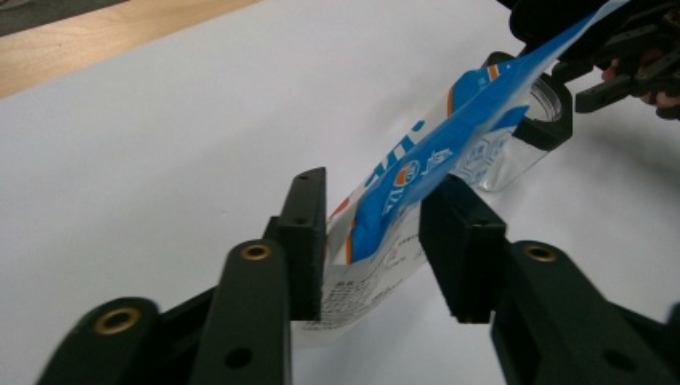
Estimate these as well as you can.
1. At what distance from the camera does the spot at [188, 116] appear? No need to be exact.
266 millimeters.
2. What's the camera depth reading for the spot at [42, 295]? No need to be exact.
182 millimeters.
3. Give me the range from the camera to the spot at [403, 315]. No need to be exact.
229 millimeters.
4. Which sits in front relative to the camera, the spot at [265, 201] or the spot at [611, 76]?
The spot at [265, 201].
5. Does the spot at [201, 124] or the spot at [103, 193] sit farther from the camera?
The spot at [201, 124].
